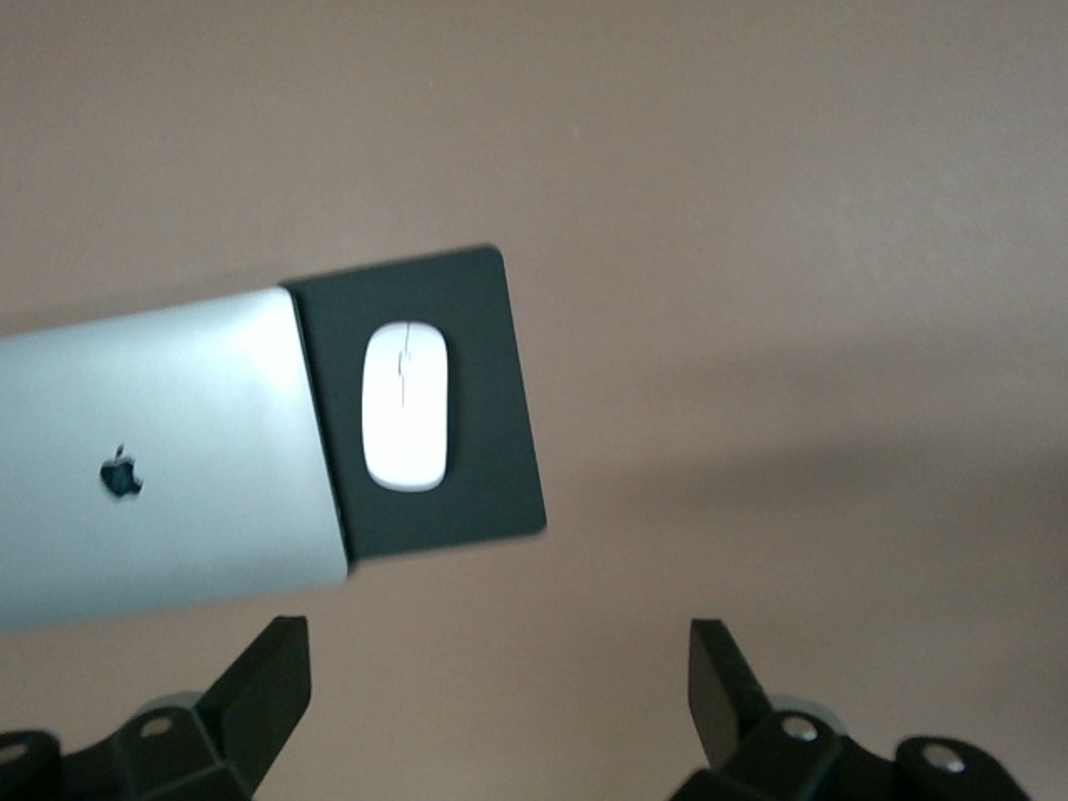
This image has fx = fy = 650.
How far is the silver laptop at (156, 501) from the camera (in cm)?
46.7
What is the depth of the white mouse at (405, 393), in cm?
45.0
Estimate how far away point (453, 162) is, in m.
0.436
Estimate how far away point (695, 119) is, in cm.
42.7
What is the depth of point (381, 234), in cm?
44.4
